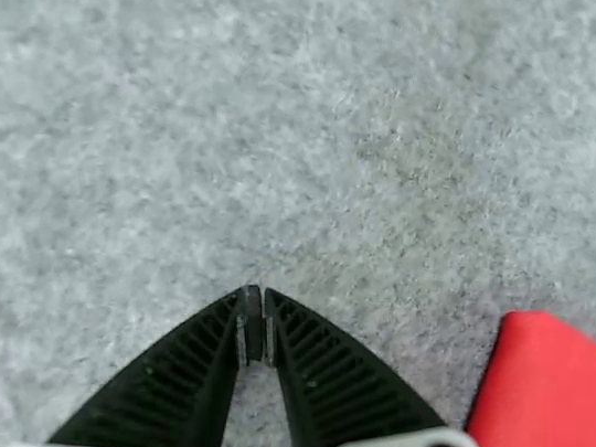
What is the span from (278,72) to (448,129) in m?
0.05

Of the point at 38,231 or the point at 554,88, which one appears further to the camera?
the point at 554,88

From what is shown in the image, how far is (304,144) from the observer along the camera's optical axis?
13.2 centimetres

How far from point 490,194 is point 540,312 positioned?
0.04 meters

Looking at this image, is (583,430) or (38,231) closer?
(38,231)

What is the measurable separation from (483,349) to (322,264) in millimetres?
58

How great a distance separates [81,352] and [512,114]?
134mm

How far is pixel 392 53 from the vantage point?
0.14 meters

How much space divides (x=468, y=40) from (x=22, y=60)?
0.377 feet

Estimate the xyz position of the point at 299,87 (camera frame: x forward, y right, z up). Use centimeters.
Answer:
(13.0, 0.0, 3.5)

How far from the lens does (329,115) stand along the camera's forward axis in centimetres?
13.3

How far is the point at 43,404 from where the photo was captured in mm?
120

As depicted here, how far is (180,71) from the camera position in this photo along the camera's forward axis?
122 mm

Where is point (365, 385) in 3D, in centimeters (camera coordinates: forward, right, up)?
(9.1, 1.2, -2.9)

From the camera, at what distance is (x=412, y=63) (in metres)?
0.14

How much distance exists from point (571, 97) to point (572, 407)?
9.1 cm

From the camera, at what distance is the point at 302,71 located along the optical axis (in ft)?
0.43

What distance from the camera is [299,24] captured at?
128 millimetres

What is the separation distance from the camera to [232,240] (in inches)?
5.07

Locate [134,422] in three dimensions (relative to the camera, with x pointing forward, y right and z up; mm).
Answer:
(83, -27, -33)

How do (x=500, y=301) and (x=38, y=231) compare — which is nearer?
(x=38, y=231)
